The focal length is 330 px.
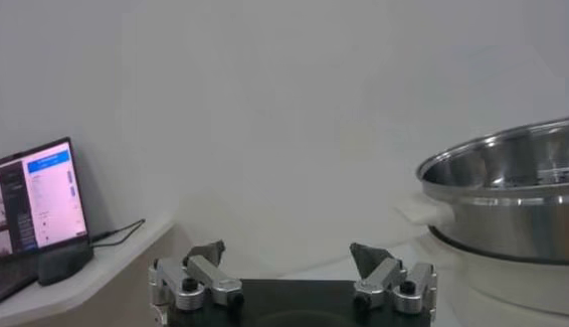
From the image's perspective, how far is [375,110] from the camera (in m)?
0.703

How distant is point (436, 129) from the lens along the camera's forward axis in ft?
2.296

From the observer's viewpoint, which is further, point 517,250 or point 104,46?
point 104,46

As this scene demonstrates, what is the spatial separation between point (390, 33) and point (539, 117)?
0.344 metres

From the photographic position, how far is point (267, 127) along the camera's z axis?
72.4cm

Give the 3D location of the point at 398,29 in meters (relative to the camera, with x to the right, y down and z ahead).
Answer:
(0.231, -0.271, 0.677)

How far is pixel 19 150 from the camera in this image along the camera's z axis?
786mm

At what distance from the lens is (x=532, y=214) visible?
0.289 m

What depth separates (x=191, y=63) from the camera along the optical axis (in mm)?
719

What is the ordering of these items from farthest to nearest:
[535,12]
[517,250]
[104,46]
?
[104,46], [535,12], [517,250]

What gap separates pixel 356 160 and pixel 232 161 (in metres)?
0.272

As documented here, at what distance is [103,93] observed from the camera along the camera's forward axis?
74.5 centimetres

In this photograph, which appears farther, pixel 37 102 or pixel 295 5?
pixel 37 102

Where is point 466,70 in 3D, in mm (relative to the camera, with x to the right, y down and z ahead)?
(370, -187, 677)

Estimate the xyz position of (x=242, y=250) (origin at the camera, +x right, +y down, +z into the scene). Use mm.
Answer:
(-97, 201, 766)

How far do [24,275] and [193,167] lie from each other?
36.6cm

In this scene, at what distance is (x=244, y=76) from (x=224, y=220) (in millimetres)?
326

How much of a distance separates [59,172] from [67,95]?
18.0 cm

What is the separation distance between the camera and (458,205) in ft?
1.128

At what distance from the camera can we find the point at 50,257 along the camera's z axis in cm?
55.1

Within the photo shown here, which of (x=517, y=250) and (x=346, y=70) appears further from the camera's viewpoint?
(x=346, y=70)

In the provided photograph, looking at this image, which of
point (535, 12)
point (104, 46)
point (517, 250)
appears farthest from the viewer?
point (104, 46)

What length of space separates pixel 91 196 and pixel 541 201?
2.789 feet
